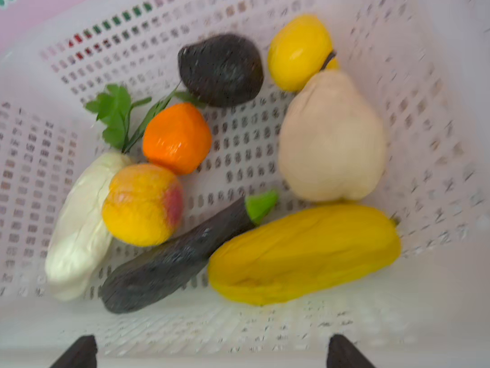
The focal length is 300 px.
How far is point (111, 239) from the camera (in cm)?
26.7
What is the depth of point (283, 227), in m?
0.200
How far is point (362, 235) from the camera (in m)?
0.172
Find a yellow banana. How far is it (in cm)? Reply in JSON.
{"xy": [303, 253], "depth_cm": 18.6}
